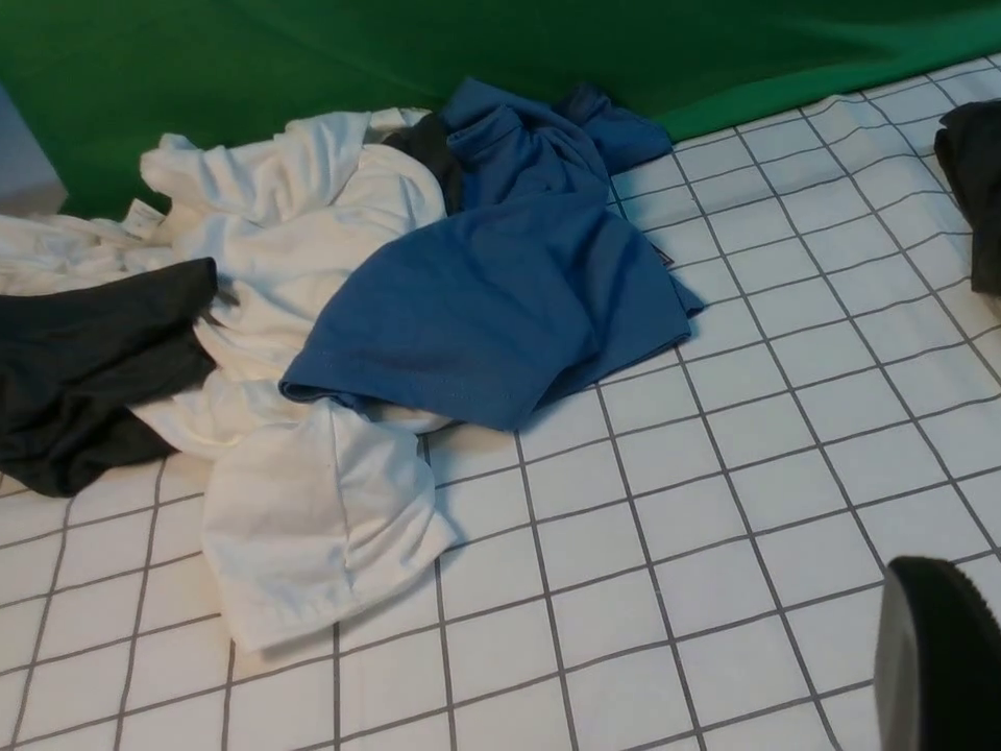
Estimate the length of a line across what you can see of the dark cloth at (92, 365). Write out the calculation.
Physical size: about 10.2 cm
Edge pixels: (83, 289), (105, 470)
Size in the image = sqrt((105 - 83)^2 + (470 - 289)^2) = 182 px
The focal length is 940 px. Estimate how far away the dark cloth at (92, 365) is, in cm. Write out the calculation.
Distance = focal length * physical size / size in the image = 940 * 10.2 / 182 = 52.7 cm
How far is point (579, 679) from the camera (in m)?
0.396
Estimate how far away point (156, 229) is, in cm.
61.1
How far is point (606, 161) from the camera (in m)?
0.644
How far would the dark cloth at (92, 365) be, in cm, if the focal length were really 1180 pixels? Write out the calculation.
Distance = focal length * physical size / size in the image = 1180 * 10.2 / 182 = 66.1 cm
